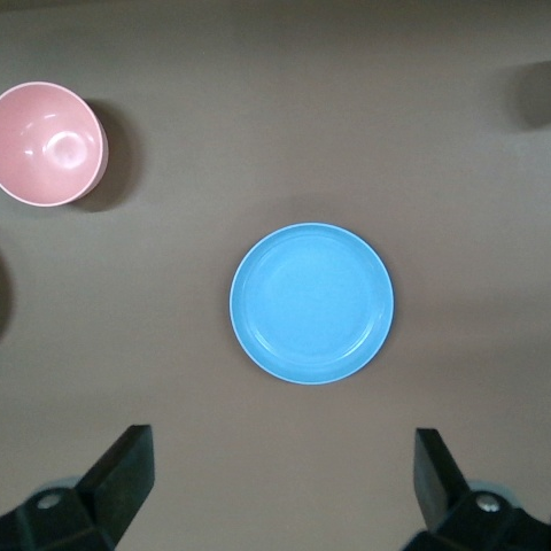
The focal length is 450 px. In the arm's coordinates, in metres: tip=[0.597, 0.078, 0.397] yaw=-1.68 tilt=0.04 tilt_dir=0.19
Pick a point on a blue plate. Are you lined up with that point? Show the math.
Blue plate: at (310, 293)
Where the gripper would land: (309, 301)
Error right in the image ≈ 0.001 m
Error up in the image ≈ 0.010 m
Image right, in the arm's axes = (cos(yaw), sin(yaw)) = (cos(-1.68), sin(-1.68)) = (-0.109, -0.994)
Image up, in the arm's axes = (-sin(yaw), cos(yaw)) = (0.994, -0.109)
Move = error right × image right + error up × image up = 0.001 × (-0.109, -0.994) + 0.010 × (0.994, -0.109) = (0.010, -0.002) m
Goal = tip + move = (0.597, 0.078) + (0.010, -0.002) = (0.607, 0.076) m
Length of the move = √(0.010² + (-0.002)²) = 0.010 m
Lined up (within 0.02 m)? 0.010 < 0.02, so yes
